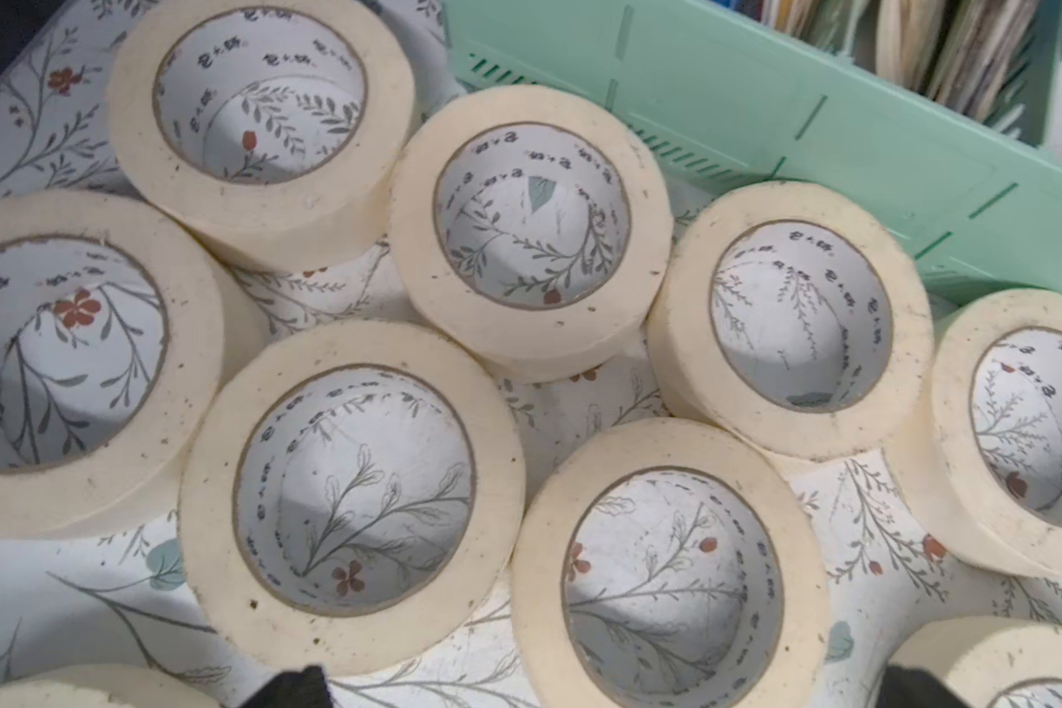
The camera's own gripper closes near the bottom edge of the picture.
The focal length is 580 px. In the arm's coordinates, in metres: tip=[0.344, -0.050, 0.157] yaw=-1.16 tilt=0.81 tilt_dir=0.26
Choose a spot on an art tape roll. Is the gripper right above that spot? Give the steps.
Art tape roll: pixel (49, 342)
Going straight down, the gripper lands at: (544, 638)
Error right in the picture ≈ -0.199 m
Error up in the picture ≈ 0.103 m
Picture right, in the arm's axes = (cos(yaw), sin(yaw)) = (cos(-1.16), sin(-1.16)) = (0.399, -0.917)
Picture up, in the arm's axes = (-sin(yaw), cos(yaw)) = (0.917, 0.399)
Move = error right × picture right + error up × picture up = -0.199 × (0.399, -0.917) + 0.103 × (0.917, 0.399) = (0.015, 0.224) m
New position = tip + move = (0.344, -0.050) + (0.015, 0.224) = (0.359, 0.174) m
Distance to move = √(0.015² + 0.224²) = 0.225 m
Lined up (within 0.02 m)? 0.225 ≥ 0.02, so no
